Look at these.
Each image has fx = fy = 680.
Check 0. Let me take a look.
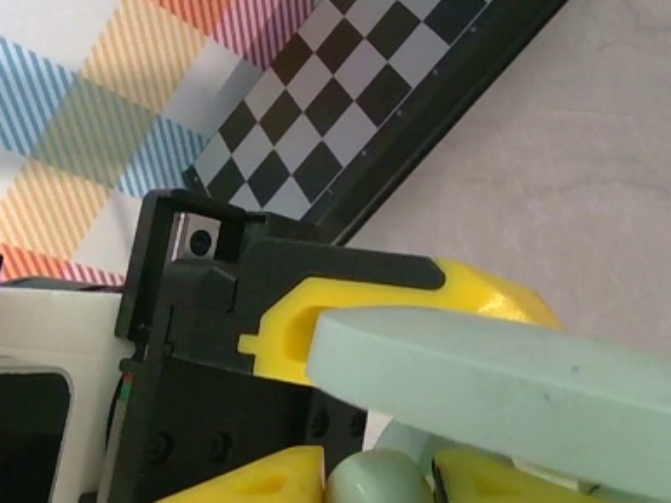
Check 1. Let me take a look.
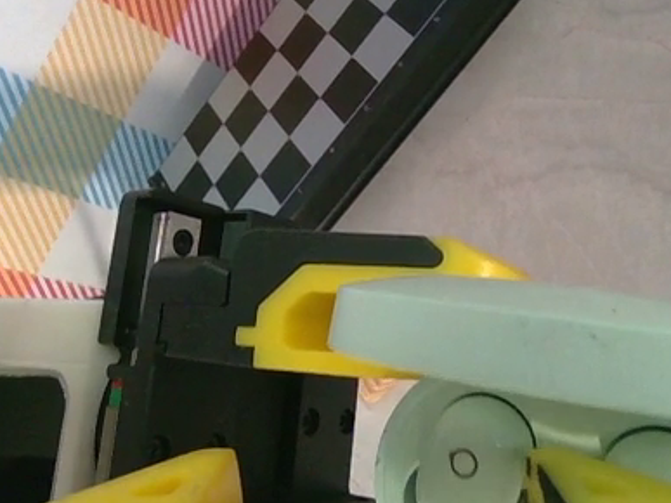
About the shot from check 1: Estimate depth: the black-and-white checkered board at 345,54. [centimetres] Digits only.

51.6

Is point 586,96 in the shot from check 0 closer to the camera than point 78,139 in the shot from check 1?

Yes.

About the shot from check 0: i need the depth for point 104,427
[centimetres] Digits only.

14.7

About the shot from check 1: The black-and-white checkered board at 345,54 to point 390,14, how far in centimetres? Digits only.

4.6

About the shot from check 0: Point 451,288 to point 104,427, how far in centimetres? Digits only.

8.1

